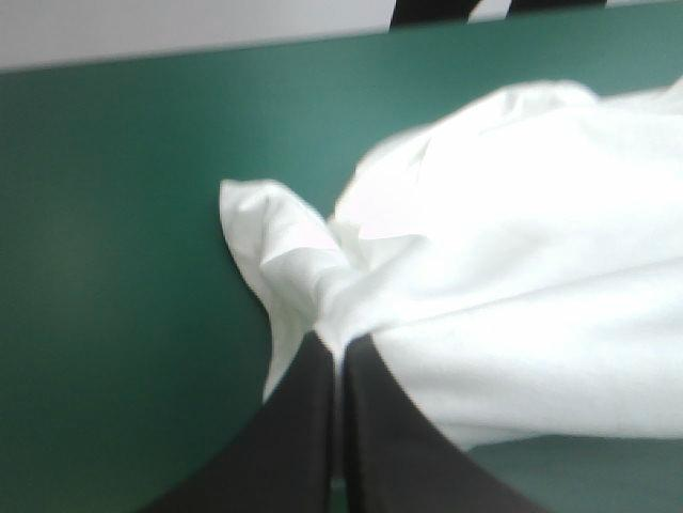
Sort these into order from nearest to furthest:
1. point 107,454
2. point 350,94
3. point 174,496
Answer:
point 174,496 < point 107,454 < point 350,94

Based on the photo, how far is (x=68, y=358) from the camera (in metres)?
0.290

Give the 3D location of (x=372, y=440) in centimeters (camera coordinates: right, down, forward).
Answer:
(0.5, 3.0, 7.5)

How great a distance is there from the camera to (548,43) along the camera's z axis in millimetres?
403

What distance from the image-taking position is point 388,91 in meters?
0.379

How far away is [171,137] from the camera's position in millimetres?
358

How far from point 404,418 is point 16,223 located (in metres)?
0.325

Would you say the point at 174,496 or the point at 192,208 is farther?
the point at 192,208

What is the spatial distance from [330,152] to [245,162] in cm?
5.6

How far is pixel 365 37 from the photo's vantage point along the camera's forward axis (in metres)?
0.404

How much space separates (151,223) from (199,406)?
0.117 meters

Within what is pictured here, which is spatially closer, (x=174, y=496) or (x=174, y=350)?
(x=174, y=496)

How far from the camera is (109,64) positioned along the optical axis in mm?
389

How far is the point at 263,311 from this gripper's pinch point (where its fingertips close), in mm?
189

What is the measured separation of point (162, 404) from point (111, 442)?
2.9 centimetres

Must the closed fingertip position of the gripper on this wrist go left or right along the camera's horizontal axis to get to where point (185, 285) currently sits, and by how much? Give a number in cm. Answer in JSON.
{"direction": "left", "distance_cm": 9.0}

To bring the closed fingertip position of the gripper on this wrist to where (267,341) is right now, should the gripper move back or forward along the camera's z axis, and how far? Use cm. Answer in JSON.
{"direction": "forward", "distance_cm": 17.4}

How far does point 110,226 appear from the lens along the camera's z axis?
0.327 m

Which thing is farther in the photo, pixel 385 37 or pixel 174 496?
pixel 385 37

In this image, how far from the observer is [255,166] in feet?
1.142

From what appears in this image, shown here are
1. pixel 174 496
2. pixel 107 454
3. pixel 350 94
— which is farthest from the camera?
pixel 350 94

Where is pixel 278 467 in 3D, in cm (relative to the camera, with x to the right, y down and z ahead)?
(-0.7, 3.0, 6.7)

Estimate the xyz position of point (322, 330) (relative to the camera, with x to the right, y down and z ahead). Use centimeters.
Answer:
(-0.3, 2.2, 11.5)

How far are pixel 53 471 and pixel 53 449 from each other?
0.011 m

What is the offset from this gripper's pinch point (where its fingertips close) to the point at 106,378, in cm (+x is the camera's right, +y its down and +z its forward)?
(-12.5, 4.8, 16.5)

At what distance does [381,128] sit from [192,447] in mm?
228

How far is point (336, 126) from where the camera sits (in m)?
0.364
